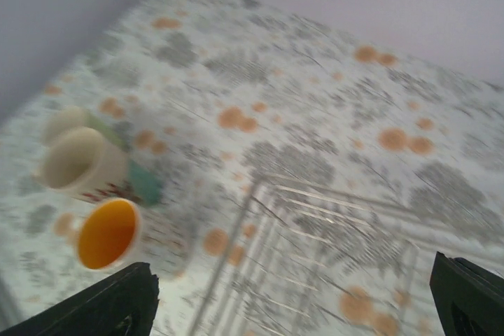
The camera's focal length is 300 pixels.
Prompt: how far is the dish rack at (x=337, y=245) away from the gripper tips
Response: Estimated at 32.1 centimetres.

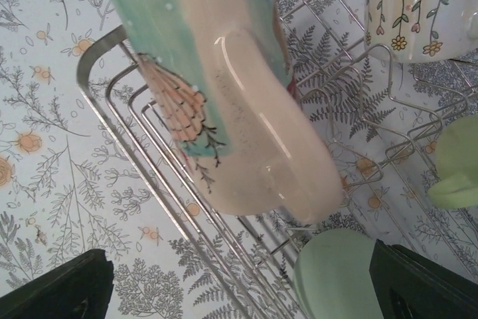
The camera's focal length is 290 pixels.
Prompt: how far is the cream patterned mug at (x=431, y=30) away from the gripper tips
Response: Estimated at 21.0 centimetres.

